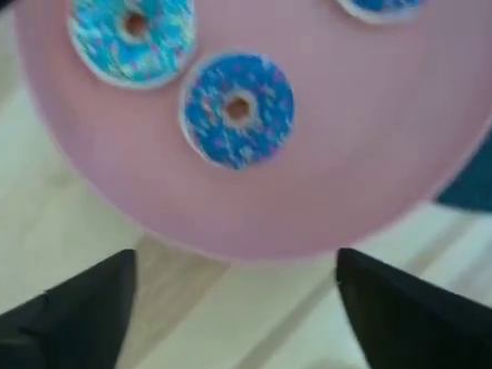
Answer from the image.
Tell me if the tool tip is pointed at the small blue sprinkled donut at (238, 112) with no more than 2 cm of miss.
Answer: Nope
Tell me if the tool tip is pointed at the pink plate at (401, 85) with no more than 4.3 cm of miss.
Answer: Nope
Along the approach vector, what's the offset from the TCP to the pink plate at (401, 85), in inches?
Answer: 3 in in the pointing direction.
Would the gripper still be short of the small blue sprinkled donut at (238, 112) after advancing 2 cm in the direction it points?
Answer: Yep
